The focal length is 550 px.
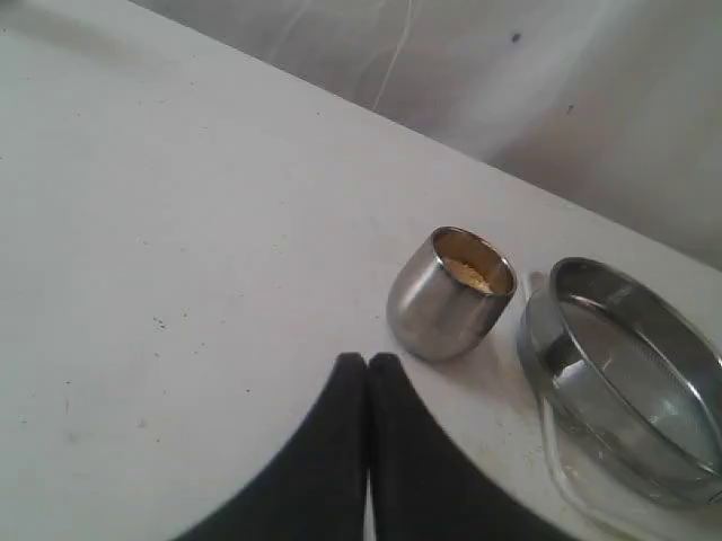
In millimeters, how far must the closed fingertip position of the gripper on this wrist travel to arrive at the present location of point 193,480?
166

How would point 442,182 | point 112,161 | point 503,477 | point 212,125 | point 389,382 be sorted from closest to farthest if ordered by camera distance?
point 389,382 → point 503,477 → point 112,161 → point 212,125 → point 442,182

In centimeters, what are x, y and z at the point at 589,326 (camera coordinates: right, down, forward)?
(20.5, 7.2, 49.8)

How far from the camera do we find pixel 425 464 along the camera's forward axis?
0.246 feet

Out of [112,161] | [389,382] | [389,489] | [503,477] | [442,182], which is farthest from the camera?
[442,182]

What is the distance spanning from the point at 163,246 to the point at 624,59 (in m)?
0.595

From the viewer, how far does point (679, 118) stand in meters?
0.711

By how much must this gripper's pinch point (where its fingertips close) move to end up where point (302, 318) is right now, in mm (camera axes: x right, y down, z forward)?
(-38, 16, 243)

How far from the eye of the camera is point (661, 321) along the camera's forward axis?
50.8cm

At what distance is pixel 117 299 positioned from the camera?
0.308 m

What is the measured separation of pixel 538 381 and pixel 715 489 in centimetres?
12.5

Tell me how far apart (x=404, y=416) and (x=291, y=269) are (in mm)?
313

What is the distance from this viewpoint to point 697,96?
0.691 meters

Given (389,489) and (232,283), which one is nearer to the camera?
(389,489)

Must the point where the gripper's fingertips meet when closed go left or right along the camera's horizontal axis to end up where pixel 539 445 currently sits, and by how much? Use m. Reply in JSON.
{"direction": "right", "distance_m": 0.118}

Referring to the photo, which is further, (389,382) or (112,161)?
(112,161)

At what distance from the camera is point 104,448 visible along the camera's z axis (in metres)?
0.243

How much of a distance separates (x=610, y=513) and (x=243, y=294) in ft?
0.878

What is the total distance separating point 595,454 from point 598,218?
1.506 ft

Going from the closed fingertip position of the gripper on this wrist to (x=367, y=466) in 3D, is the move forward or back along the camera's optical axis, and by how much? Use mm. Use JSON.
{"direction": "back", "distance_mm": 26}

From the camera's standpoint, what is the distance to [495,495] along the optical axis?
0.225 feet

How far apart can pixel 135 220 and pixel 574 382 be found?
0.309m

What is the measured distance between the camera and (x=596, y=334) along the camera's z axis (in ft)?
1.620

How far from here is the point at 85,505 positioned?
22.2 centimetres

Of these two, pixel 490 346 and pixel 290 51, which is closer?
pixel 490 346

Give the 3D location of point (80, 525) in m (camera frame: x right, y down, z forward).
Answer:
(-0.107, 0.108, 0.216)

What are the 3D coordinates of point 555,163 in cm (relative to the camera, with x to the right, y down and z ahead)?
(27.1, -11.3, 77.1)
